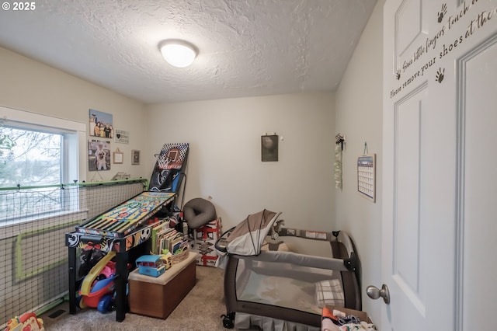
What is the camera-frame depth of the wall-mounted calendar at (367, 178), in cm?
133.5
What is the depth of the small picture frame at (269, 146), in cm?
285.5
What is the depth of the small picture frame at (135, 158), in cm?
310.5
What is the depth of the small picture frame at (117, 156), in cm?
278.3
